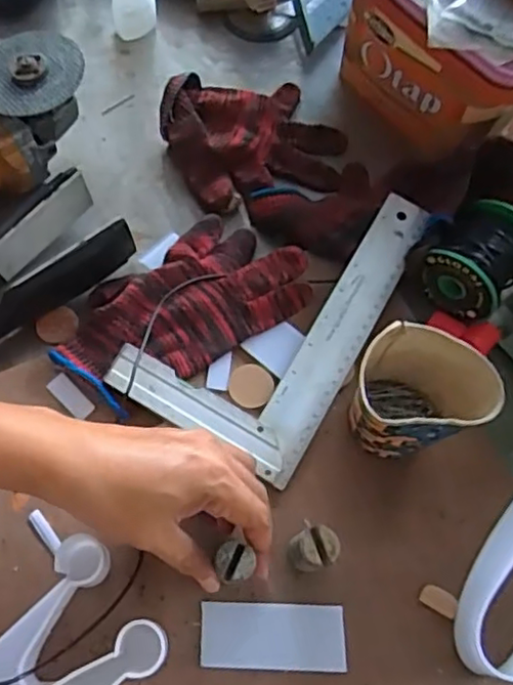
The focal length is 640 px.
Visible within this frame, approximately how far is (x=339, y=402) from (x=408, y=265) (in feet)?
0.404

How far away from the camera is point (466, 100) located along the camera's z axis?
0.532 m

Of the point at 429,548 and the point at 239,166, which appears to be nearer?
the point at 429,548

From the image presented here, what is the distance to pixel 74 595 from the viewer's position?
1.360 ft

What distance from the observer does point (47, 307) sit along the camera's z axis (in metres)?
0.498

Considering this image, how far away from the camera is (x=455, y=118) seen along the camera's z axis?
1.809ft

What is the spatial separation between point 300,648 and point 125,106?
19.15 inches

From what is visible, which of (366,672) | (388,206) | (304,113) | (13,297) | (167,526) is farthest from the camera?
(304,113)

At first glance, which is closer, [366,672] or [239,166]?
[366,672]

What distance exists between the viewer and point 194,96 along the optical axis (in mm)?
595

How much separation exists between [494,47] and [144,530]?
16.50 inches

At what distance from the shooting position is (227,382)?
489 millimetres

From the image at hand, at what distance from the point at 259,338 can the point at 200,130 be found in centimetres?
20.5

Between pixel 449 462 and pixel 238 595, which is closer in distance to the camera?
pixel 238 595

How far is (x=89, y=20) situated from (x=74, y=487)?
20.00 inches

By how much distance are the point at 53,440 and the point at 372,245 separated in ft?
0.987

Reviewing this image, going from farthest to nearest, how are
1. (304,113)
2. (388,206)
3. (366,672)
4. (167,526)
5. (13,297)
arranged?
(304,113), (388,206), (13,297), (366,672), (167,526)

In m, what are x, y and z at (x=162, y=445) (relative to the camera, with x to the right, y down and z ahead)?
(-0.057, 0.061, 0.374)

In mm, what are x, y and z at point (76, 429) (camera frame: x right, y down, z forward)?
(-107, 51, 367)

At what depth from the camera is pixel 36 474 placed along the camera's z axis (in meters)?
0.342

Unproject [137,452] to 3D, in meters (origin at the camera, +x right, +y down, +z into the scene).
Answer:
(-0.070, 0.064, 0.367)

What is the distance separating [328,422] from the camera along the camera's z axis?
479mm

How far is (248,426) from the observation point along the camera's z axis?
0.461 meters
